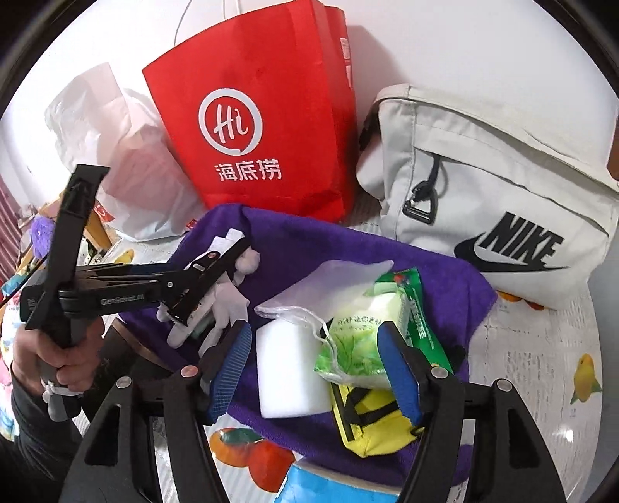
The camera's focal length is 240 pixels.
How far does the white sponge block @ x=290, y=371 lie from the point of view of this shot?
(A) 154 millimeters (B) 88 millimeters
(A)

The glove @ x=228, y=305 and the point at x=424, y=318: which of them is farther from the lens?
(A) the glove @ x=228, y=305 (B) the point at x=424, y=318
(A)

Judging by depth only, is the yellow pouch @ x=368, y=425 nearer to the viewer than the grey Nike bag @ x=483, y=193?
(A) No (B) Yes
(B)

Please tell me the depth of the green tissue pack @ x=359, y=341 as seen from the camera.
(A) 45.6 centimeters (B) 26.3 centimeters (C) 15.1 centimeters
(C)

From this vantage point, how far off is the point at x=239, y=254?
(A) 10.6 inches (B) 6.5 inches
(A)

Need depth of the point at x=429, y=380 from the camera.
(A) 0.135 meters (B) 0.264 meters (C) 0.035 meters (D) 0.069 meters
(D)

